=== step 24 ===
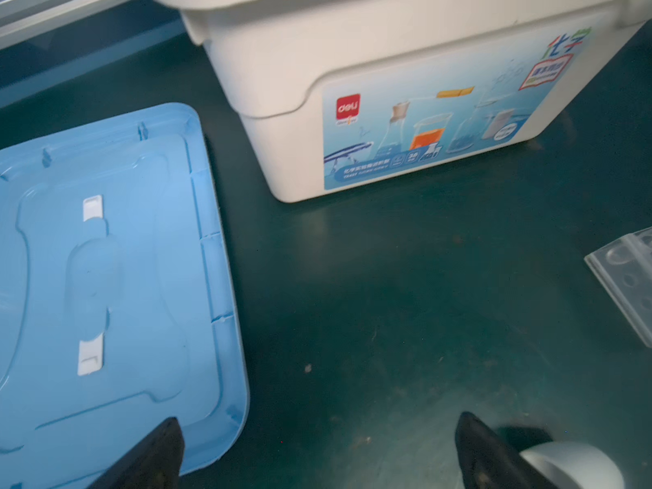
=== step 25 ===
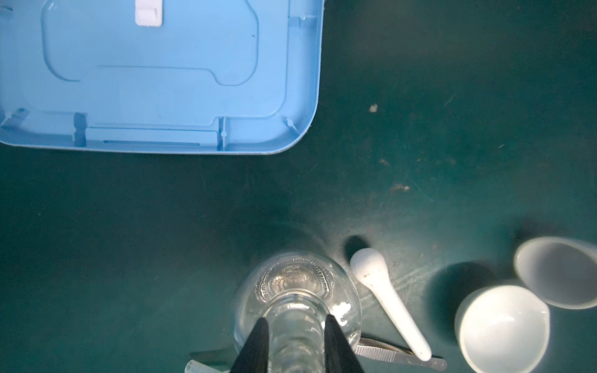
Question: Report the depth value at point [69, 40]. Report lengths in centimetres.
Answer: It's roughly 14.5 cm from the lens.

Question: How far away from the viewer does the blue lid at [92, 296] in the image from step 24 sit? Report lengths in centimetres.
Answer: About 22.0 cm from the camera.

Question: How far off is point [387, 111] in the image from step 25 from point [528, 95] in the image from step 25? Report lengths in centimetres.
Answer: Around 10.3 cm, point to point.

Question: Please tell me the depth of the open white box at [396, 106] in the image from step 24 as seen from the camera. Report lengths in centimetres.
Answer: About 18.5 cm from the camera.

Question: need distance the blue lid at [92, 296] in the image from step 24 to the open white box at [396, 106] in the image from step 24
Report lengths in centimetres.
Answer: 27.3 cm

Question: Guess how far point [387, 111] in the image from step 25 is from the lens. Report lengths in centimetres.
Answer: Looks like 15.5 cm.

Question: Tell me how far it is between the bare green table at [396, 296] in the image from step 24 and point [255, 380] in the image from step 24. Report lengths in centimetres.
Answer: Around 12.6 cm, point to point.

